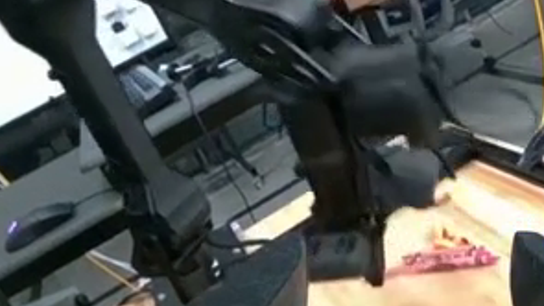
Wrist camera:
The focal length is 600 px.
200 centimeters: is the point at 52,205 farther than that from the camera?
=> no
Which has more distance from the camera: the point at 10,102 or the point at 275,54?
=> The farther one is the point at 10,102.
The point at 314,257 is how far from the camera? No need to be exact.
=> Around 48 centimeters.
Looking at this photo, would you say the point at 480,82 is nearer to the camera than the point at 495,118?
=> no
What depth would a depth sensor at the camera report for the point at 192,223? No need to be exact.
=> Looks like 65 centimeters.
